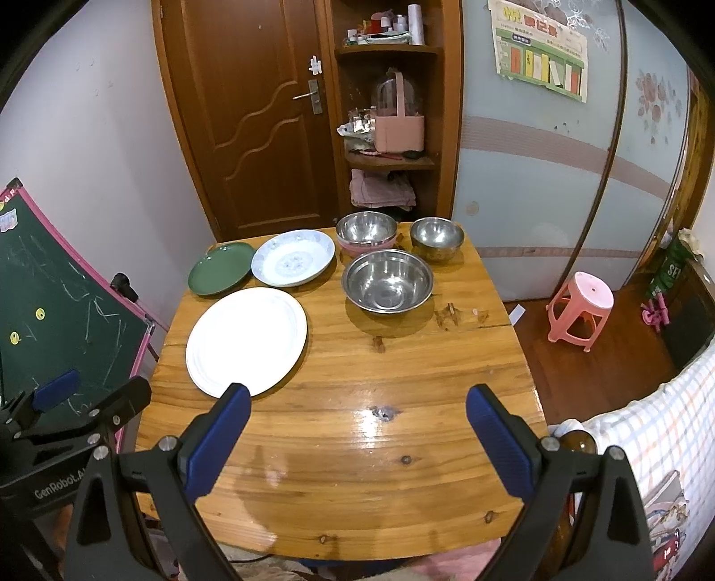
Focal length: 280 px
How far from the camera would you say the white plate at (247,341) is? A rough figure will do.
Around 45 cm.
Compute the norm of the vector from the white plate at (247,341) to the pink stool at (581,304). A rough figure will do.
I get 129 cm.
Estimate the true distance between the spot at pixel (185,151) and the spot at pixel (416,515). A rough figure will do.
Estimated: 180 cm.
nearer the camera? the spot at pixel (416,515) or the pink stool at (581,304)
The spot at pixel (416,515) is the nearer one.
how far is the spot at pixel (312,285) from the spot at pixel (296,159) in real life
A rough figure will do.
~113 cm
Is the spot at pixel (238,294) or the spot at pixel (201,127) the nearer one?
The spot at pixel (238,294) sits closer.
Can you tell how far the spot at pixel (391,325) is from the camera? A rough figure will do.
Roughly 45 cm from the viewpoint.
